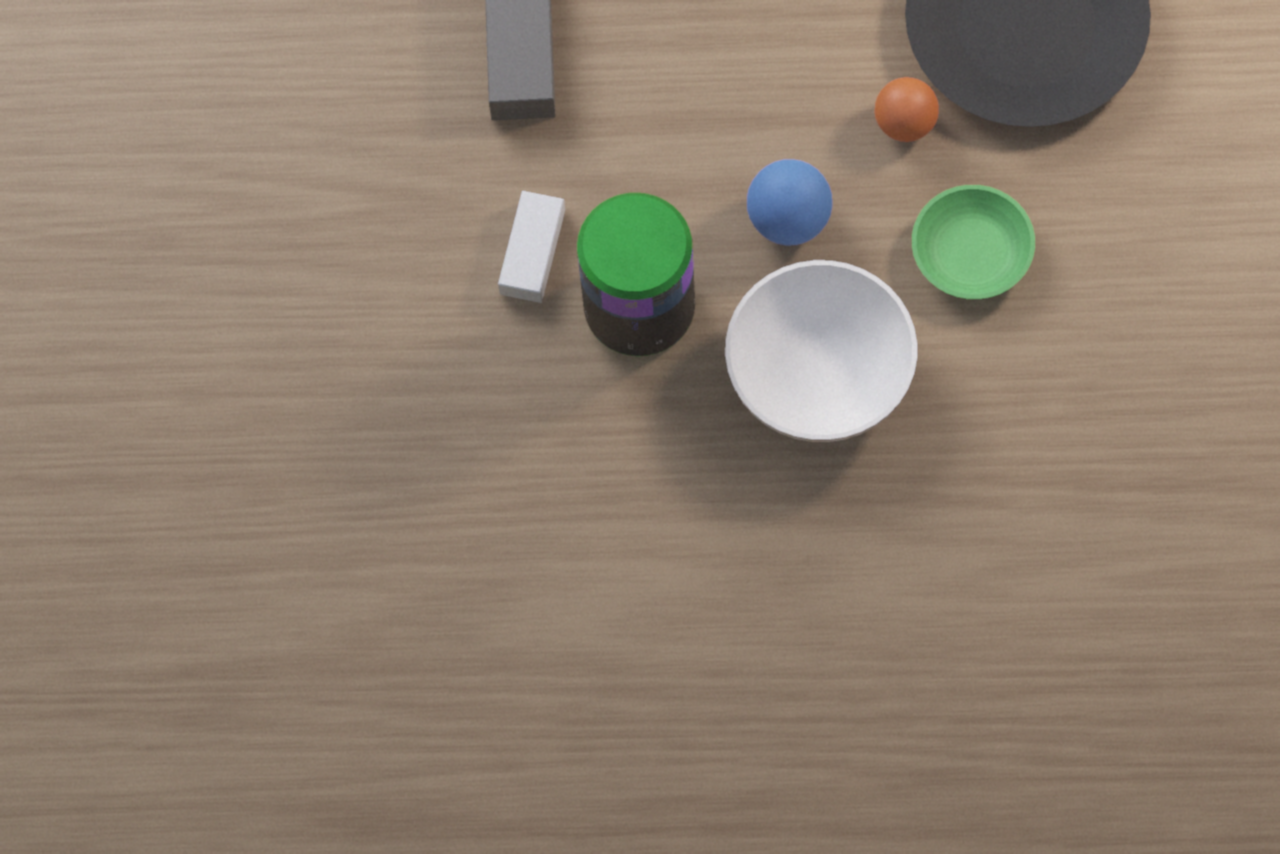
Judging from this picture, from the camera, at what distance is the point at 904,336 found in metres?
2.779

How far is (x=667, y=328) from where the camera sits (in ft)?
9.097

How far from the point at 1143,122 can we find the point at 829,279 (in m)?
0.246

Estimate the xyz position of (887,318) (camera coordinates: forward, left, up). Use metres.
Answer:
(2.791, -0.162, 0.071)

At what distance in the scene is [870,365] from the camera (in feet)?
9.180

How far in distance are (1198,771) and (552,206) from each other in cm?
56.5

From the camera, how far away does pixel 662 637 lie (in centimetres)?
274.3

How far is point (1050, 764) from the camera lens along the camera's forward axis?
2707 millimetres

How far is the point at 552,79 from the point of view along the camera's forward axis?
9.340ft

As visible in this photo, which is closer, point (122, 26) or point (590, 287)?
point (590, 287)

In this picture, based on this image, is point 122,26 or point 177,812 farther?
point 122,26

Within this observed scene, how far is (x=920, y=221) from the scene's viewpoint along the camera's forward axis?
281.8cm

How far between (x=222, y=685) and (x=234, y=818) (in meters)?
0.089

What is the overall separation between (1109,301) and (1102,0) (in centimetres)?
21.6

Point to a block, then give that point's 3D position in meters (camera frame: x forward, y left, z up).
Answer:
(531, 247), at (2.818, 0.072, 0.119)

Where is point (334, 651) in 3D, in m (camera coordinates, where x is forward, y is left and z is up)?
(2.747, 0.197, -0.145)

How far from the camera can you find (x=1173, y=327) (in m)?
2.806
